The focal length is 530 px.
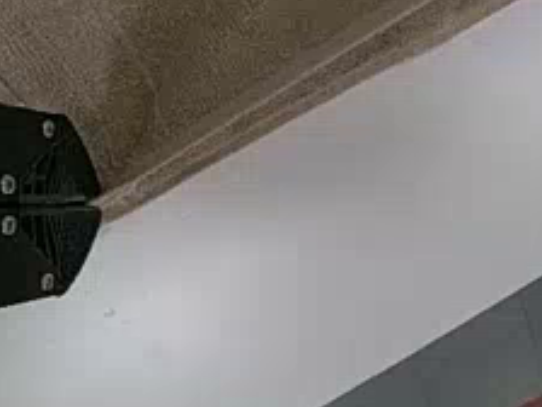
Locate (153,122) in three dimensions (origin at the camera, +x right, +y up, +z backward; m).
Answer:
(-0.055, 0.038, -0.247)

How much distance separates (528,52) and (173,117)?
0.21 meters

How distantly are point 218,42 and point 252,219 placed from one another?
10.3 cm

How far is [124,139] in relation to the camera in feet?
0.81

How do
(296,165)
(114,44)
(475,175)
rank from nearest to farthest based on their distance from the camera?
(114,44) → (296,165) → (475,175)

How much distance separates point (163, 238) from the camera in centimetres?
29.2

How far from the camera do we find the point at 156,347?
32.2cm

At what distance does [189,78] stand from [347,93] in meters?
0.09

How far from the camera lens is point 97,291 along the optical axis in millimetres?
296

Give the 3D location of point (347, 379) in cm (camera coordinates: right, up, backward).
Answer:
(5.5, -12.6, -37.5)

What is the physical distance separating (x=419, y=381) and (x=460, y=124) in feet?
4.96

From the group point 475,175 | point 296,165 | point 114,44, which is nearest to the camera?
point 114,44

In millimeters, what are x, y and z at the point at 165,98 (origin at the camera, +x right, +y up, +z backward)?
(-49, 49, -245)

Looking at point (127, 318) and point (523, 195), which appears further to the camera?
point (523, 195)

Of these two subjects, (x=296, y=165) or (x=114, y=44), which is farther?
(x=296, y=165)

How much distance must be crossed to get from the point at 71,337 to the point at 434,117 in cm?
24.5

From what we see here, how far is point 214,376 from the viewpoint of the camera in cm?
34.4

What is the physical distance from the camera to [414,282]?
1.159 feet

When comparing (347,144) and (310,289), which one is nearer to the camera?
(347,144)

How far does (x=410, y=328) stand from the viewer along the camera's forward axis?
1.216ft

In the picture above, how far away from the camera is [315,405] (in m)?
0.38

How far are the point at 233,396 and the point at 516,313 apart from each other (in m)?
1.51

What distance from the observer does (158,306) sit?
0.31m
